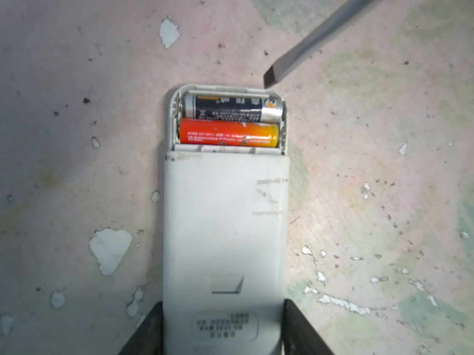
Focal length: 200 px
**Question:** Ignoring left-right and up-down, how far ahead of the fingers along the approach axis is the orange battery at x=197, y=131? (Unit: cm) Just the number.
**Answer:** 2.5

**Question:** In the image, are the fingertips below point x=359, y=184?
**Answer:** yes

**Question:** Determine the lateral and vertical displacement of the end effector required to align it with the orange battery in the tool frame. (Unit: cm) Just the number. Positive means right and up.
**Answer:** -0.9, +7.2

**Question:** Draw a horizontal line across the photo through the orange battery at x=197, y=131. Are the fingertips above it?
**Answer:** no

